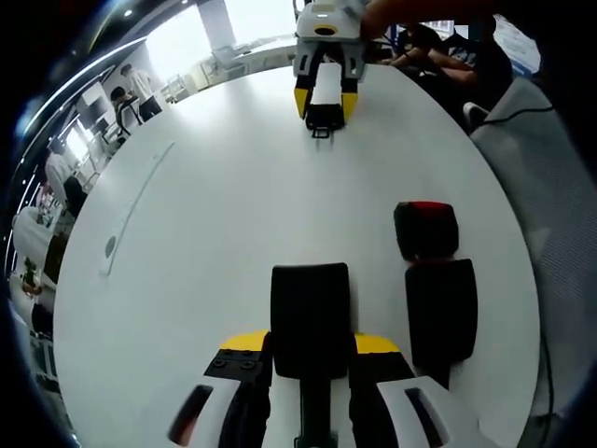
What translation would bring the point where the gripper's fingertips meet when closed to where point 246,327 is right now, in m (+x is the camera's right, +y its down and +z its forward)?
(-0.050, 0.011, 0.021)

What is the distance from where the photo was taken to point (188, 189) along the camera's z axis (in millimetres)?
221

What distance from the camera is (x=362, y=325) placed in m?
0.128

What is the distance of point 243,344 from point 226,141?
0.930 feet

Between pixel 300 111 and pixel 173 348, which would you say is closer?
pixel 173 348

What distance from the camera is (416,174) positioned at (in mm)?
187

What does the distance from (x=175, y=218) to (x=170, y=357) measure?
0.157 meters

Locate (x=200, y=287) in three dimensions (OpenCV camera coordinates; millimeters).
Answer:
(-97, 45, 156)

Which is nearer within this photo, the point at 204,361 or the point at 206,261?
the point at 204,361

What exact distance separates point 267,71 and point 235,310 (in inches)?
27.50

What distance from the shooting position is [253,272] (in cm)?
15.8

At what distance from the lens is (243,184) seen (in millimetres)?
207

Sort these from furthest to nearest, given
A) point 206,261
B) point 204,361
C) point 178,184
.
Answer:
1. point 178,184
2. point 206,261
3. point 204,361

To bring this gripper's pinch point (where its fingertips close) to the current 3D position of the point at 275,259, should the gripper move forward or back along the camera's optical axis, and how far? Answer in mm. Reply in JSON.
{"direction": "forward", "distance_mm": 45}

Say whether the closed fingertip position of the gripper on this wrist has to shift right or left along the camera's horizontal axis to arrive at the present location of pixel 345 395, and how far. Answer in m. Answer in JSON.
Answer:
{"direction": "right", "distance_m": 0.024}

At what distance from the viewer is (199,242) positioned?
7.05 inches

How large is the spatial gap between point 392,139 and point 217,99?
1.502 ft

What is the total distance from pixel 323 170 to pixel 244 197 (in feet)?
0.288

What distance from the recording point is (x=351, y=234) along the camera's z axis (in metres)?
0.163

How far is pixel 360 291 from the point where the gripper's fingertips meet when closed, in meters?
0.047

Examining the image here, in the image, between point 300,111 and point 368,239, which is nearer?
point 368,239

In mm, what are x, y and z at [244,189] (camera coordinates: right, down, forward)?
(-67, -51, 203)

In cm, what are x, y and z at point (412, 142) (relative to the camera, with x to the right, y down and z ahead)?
(14.1, -12.6, 21.3)

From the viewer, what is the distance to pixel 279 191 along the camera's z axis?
0.195 meters

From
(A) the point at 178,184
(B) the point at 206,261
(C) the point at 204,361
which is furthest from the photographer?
(A) the point at 178,184

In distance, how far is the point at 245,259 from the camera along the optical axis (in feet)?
0.538

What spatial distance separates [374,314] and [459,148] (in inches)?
10.48
